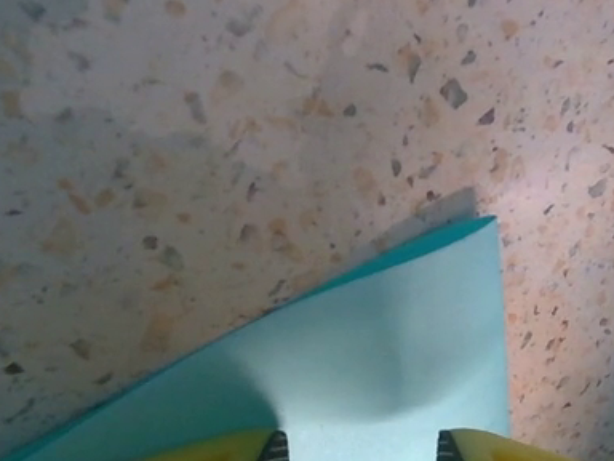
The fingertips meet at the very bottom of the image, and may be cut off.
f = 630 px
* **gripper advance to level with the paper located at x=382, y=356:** 0.4 in
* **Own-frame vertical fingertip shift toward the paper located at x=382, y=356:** Up
